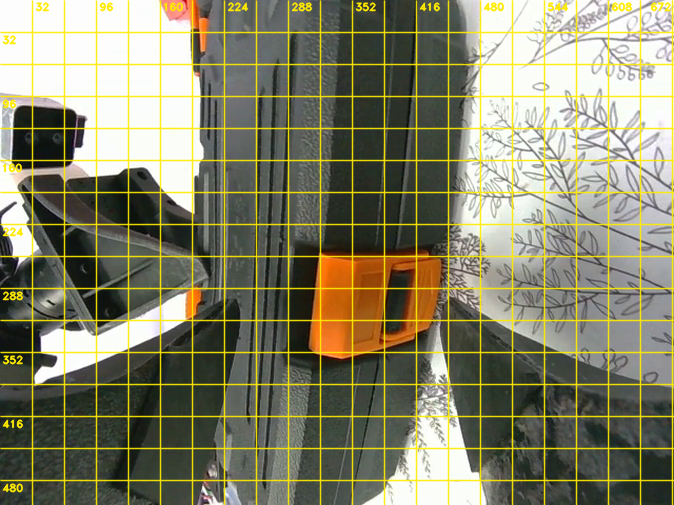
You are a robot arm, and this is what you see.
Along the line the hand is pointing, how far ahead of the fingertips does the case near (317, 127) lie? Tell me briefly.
Approximately 3.4cm.

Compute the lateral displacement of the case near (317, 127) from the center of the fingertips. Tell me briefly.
I'd say 0.7cm to the left.

